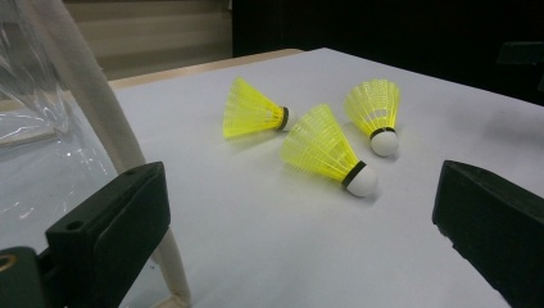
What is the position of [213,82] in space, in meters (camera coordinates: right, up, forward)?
(-0.090, 0.110, 0.433)

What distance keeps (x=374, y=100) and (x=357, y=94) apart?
20 millimetres

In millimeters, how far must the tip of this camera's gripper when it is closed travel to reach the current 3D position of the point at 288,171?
146

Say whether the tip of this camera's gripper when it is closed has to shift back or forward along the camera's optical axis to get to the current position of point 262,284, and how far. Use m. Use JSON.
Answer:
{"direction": "forward", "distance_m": 0.051}

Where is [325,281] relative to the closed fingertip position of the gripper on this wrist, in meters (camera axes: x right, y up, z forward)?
(0.022, -0.071, 0.056)

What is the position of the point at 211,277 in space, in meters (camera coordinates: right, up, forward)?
(-0.036, -0.074, 0.165)

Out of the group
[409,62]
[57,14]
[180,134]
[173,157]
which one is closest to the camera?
[57,14]

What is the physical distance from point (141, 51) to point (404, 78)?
4.283 ft

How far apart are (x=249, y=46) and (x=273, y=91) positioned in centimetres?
113.3

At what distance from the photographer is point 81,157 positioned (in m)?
0.252

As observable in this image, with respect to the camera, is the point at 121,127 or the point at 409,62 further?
the point at 409,62

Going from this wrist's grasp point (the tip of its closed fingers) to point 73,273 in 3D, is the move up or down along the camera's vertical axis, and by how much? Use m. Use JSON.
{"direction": "down", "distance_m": 0.018}

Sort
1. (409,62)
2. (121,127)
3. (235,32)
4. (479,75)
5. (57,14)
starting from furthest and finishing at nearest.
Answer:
(235,32)
(409,62)
(479,75)
(121,127)
(57,14)

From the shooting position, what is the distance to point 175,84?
0.414 meters

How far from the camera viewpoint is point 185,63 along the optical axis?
1568mm

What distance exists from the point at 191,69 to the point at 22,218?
16.21 inches

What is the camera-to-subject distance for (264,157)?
275 mm

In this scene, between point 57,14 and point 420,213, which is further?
point 420,213

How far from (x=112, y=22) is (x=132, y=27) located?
8.9 cm

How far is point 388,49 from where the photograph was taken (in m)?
0.876

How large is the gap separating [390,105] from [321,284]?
210 millimetres

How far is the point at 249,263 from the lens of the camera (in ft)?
0.574

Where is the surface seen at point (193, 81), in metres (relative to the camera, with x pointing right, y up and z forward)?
(-0.121, 0.112, 0.430)

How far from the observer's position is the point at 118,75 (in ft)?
4.462

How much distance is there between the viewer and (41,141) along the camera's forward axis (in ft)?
0.868

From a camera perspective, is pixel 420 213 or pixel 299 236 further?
pixel 420 213

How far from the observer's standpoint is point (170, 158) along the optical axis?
261mm
